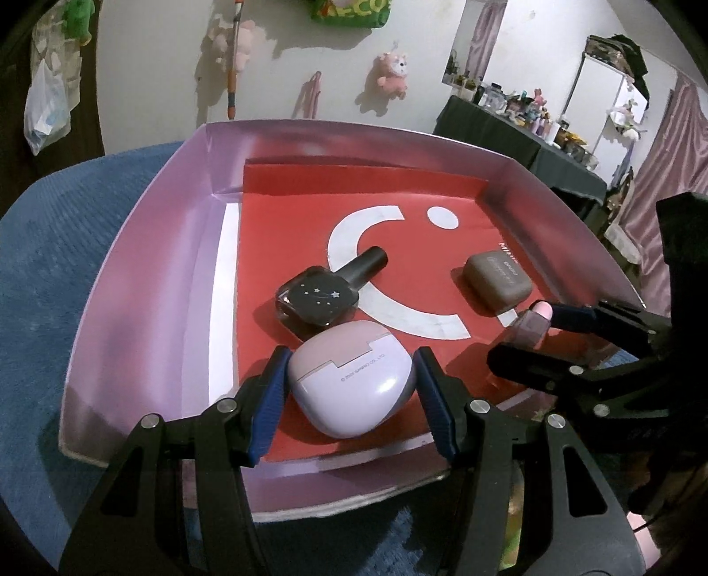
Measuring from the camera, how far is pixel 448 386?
3.36 inches

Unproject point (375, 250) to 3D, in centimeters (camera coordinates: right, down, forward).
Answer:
(1.5, -2.1, 17.3)

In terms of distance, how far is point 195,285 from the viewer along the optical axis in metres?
0.147

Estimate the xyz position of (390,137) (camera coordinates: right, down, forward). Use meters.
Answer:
(0.033, -0.126, 0.211)

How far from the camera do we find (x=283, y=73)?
0.918 meters

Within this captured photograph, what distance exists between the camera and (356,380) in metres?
0.096

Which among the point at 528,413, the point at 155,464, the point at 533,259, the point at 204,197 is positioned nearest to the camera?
the point at 155,464

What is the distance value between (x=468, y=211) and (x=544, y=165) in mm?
1072

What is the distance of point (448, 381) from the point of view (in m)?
0.088

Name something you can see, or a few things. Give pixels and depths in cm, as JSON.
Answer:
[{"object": "black nail polish bottle", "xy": [319, 297], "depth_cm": 13.4}, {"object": "red liner", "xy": [283, 221], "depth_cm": 20.0}, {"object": "pink box", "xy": [146, 265], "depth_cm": 9.5}, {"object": "lilac earbud case", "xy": [354, 380], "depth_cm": 9.5}]

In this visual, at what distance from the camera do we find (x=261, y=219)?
197mm

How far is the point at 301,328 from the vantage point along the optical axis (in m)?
0.131

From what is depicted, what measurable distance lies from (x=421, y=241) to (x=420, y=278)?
0.044 m

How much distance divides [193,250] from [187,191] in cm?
4.0

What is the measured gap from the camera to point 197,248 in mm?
165

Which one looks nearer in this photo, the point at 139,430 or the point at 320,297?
the point at 139,430

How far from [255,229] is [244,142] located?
7.3cm

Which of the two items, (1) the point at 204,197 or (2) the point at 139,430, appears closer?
(2) the point at 139,430
